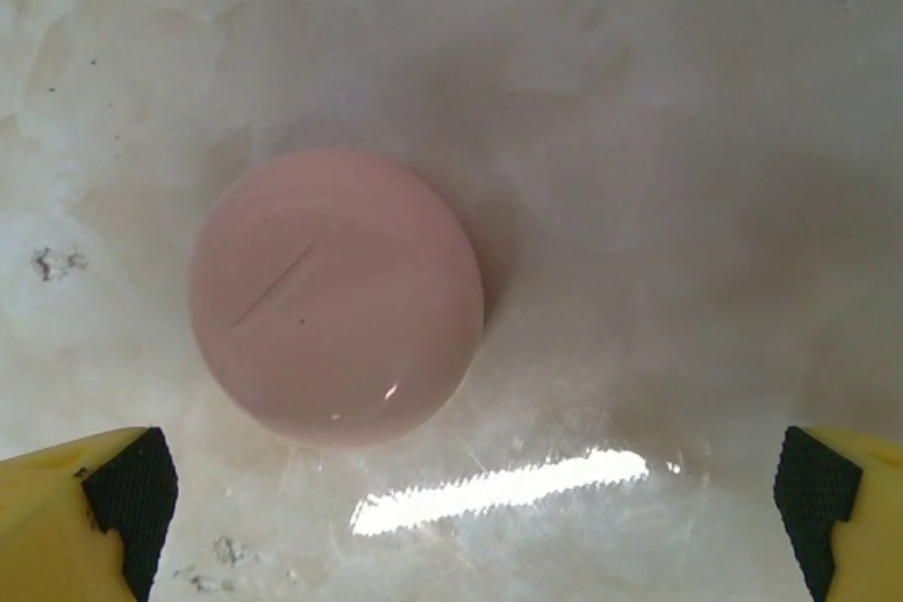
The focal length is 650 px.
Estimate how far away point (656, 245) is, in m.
0.102
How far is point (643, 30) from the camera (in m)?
0.098
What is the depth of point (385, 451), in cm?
12.0
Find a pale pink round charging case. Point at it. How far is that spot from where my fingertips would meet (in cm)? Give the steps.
Where the fingertips would meet: at (478, 460), depth: about 9.3 cm
Pale pink round charging case: at (336, 296), depth: about 11.7 cm
Ahead = object depth - fingertip depth = 11.7 - 9.3 = 2.4 cm
Right of the fingertips: about -2.5 cm
Down from the fingertips: about -2.1 cm
Distance = sqrt(ahead^2 + right^2 + down^2) = sqrt(2.4^2 + (-2.5)^2 + (-2.1)^2) = 4.1 cm
